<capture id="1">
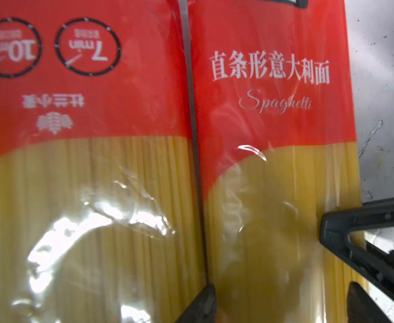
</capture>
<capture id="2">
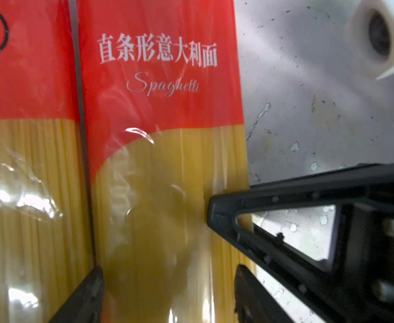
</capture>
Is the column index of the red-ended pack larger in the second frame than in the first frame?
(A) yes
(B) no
(B) no

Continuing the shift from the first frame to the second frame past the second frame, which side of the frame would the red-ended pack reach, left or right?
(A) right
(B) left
(B) left

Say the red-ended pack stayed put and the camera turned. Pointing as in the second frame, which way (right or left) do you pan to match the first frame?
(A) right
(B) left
(B) left

